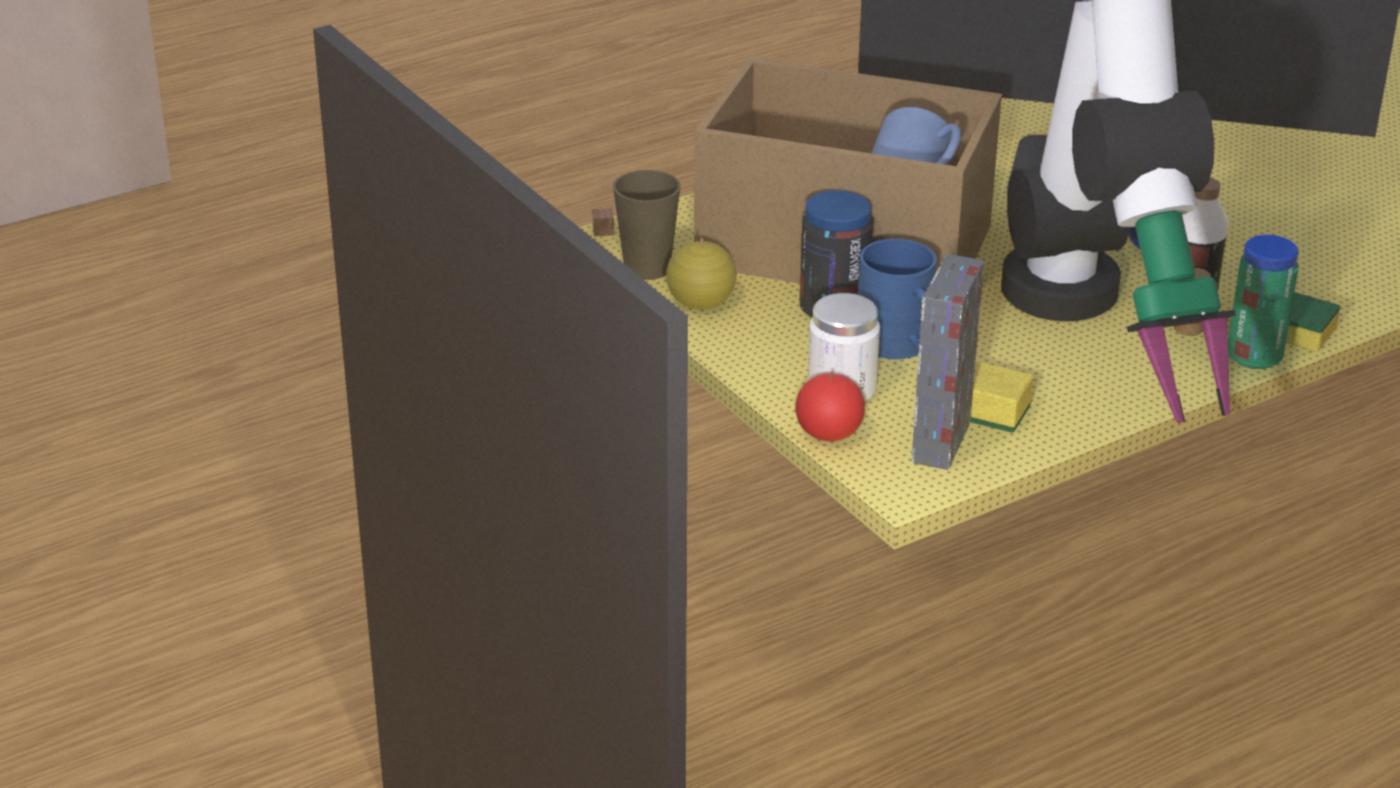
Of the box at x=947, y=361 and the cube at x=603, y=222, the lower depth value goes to the box.
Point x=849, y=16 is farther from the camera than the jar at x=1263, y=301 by 2.7 m.
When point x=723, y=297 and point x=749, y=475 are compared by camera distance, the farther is point x=749, y=475.
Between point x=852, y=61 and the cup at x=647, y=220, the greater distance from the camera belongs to point x=852, y=61.
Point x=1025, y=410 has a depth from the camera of 2.4 m.
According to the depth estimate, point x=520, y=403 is 2.2 m from the camera.
